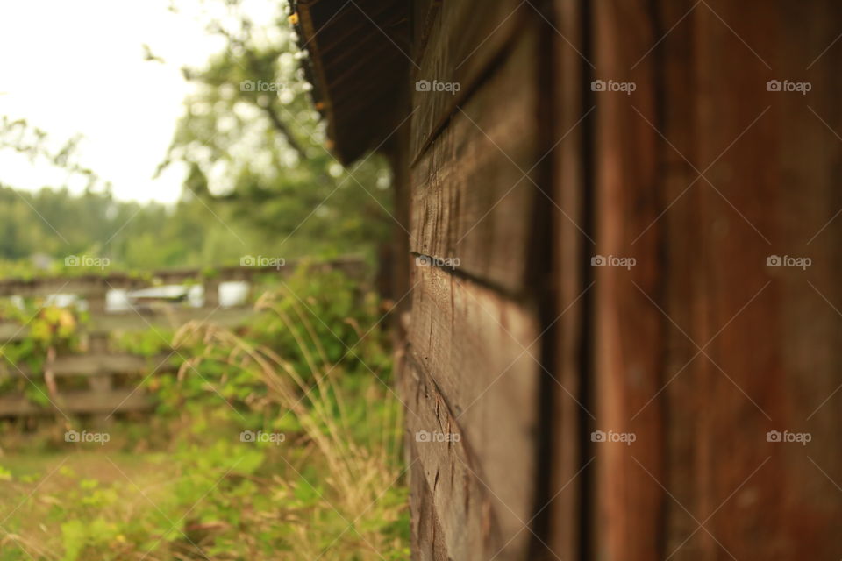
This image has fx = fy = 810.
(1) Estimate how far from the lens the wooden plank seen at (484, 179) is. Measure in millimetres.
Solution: 709 mm
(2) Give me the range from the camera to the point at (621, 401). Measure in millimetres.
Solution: 563 mm
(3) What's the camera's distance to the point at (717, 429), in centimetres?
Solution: 58.7 cm
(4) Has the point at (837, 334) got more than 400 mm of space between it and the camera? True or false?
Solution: true
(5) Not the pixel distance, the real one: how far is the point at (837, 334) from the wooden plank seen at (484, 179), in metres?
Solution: 0.304 m
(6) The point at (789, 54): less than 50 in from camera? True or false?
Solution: true
